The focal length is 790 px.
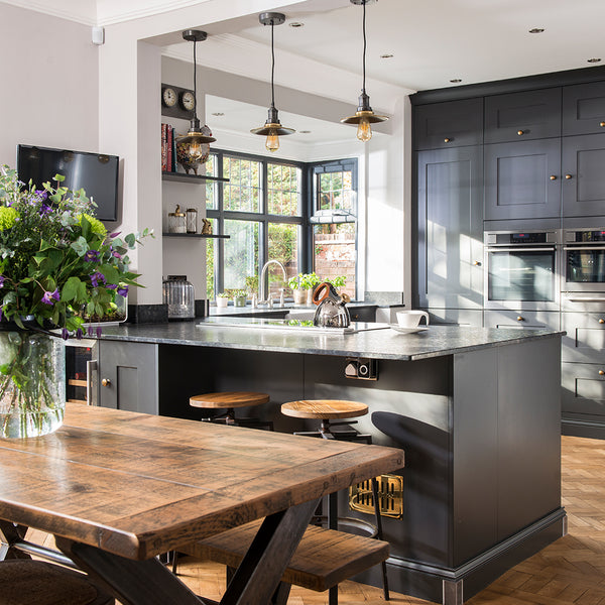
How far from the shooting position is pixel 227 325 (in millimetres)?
4398

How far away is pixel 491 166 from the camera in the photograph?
654 centimetres

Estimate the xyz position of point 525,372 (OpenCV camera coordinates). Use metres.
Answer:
(1.02, 0.32, 3.58)

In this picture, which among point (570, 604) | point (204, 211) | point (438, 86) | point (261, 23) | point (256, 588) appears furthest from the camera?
point (438, 86)

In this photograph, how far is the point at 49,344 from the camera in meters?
1.89

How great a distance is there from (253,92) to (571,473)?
11.2 ft

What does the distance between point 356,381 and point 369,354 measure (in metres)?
0.47

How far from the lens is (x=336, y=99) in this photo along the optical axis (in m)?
6.45

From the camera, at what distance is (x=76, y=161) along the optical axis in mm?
4574

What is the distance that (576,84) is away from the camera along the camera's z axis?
6.13m

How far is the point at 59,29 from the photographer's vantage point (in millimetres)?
4582

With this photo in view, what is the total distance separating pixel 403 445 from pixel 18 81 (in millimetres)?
2945

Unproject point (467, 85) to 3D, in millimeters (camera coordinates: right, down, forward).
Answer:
(1388, -1829, 6629)

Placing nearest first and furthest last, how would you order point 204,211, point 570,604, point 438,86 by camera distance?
point 570,604, point 204,211, point 438,86

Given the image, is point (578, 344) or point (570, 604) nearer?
point (570, 604)

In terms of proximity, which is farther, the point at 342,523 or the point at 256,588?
the point at 342,523

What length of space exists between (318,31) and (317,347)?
2.84 meters

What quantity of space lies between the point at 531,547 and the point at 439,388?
0.98 metres

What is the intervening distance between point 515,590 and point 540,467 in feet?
2.41

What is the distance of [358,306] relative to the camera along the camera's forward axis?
666cm

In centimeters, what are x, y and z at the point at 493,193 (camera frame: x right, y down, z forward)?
(158, -91, 652)

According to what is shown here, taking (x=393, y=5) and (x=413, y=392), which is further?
(x=393, y=5)

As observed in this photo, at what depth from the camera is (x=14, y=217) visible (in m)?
1.78
